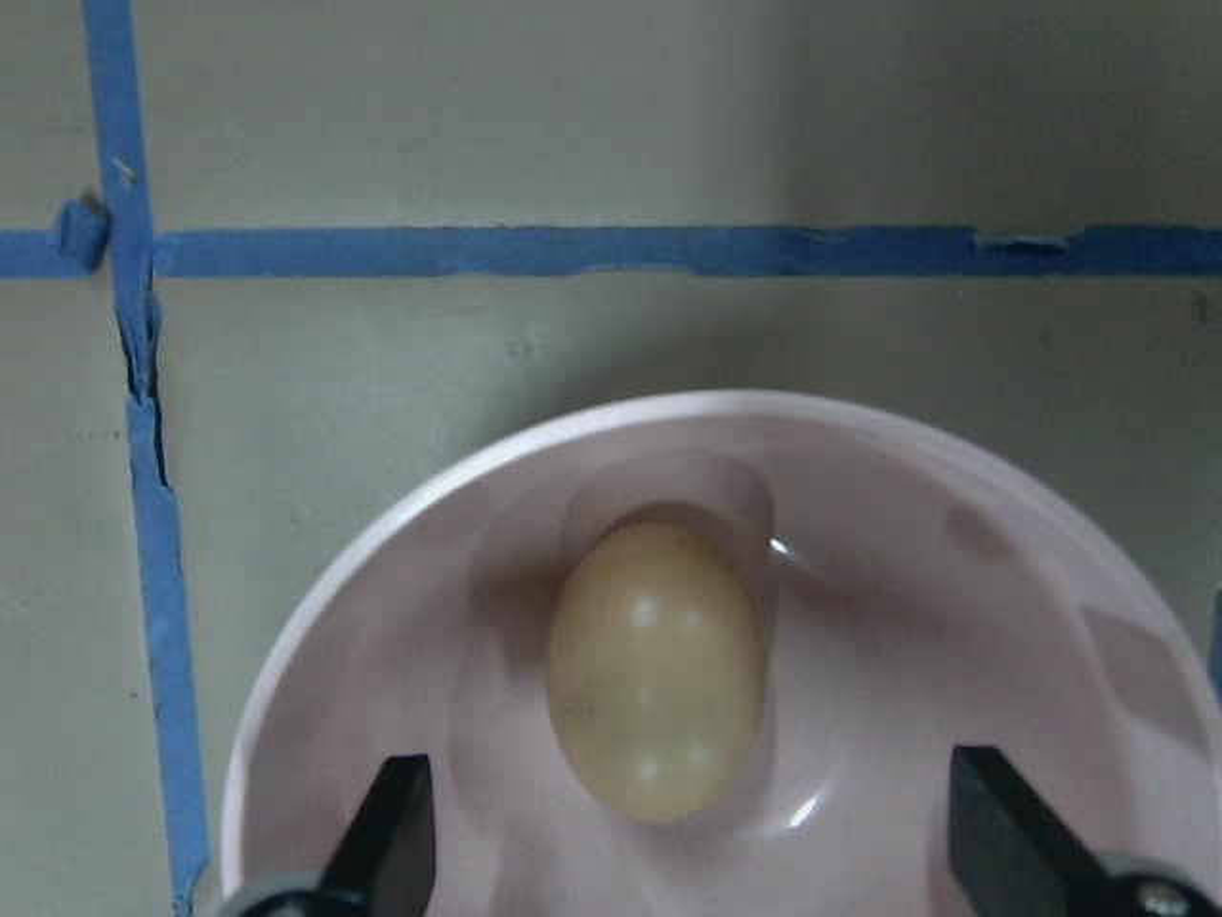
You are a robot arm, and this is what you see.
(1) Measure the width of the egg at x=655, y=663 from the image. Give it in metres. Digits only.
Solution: 0.038
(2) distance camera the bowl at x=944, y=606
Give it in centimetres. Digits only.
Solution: 16.4
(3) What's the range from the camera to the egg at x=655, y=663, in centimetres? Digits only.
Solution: 14.7
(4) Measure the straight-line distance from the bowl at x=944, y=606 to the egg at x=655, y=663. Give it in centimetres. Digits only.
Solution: 5.7
